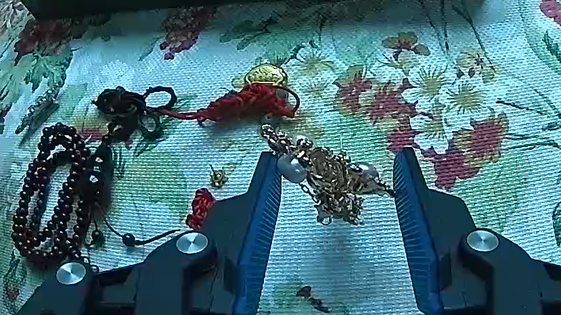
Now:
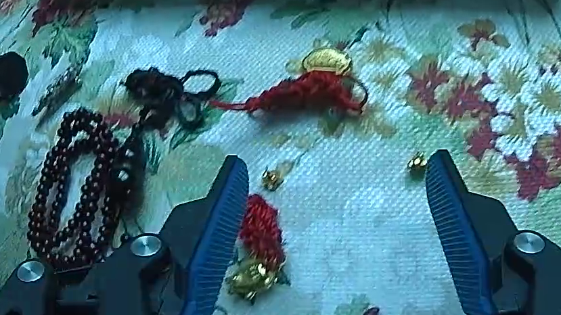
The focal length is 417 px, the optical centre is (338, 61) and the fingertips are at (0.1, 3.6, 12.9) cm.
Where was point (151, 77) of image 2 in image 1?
[118, 95]
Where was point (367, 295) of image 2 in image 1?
[300, 275]
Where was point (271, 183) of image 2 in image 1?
[217, 181]
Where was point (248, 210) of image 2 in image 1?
[195, 203]
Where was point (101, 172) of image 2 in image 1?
[75, 178]
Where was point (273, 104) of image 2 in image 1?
[219, 114]
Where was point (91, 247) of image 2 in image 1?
[67, 243]
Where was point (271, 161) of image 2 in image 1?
[217, 163]
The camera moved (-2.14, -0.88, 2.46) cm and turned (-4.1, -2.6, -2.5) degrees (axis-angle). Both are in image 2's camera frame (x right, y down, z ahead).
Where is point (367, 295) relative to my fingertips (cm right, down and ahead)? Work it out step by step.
In image 1: (300, 275)
Lens distortion: too large to triangulate
Depth ≈ 12.7 cm
Right of the camera ≈ 1.0 cm
Down from the camera ≈ 8.1 cm
From the fingertips = (right, down, depth) − fingertips = (1.0, 8.1, 12.7) − (0.1, 3.6, 12.9) = (0.9, 4.5, -0.2) cm
Between the fingers? no
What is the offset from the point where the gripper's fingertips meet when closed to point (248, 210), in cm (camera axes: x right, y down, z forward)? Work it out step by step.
In image 1: (195, 203)
Lens distortion: significant, but it mostly cancels in the depth
Without the rotation = (195, 203) rotated by (4.1, 2.6, 2.5) degrees = (213, 163)
Disparity in y = 163 − 210 = -47 px
Pixels from centre = 163 − 61 = 102 px
Depth = (focal length × move down − pixels from centre × move ahead) ÷ disparity = (417 × (-0.88) − 102 × 2.46) ÷ (-47) = (-366.96 − 250.92) ÷ (-47) = -617.88 ÷ (-47) = 13.1 cm
Right of the camera ≈ -3.0 cm
Down from the camera ≈ 5.0 cm
From the fingertips = (right, down, depth) − fingertips = (-3.0, 5.0, 13.1) − (0.1, 3.6, 12.9) = (-3.1, 1.4, 0.2) cm
Between the fingers? maybe
